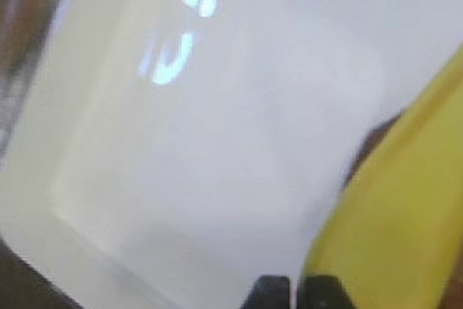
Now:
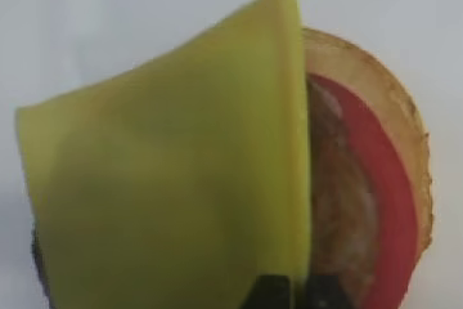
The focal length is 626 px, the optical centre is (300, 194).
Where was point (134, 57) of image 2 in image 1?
[404, 88]
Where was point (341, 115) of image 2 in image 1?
out of view
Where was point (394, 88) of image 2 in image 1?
out of view
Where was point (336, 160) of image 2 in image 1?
out of view
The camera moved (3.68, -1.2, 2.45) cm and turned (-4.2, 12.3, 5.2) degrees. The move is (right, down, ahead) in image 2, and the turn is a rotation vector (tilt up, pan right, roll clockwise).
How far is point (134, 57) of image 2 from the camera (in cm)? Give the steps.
Match in image 1: (404, 88)
Lens distortion: small
Corrected for the turn = (404, 88) rotated by (4.2, -12.3, -5.2) degrees = (257, 38)
Parallax in x = 257 - 134 = 123 px
Pixels from centre = 257 - 300 = -43 px
Depth = (focal length * move right - pixels from centre * move ahead) / parallax = (626 * 3.68 - (-43) * 2.45) / 123 = (2303.68 - (-105.35)) / 123 = 2409.03 / 123 = 19.6 cm
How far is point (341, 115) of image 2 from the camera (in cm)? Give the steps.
Match in image 1: out of view, so can't triangulate
Depth ~ 15.3 cm
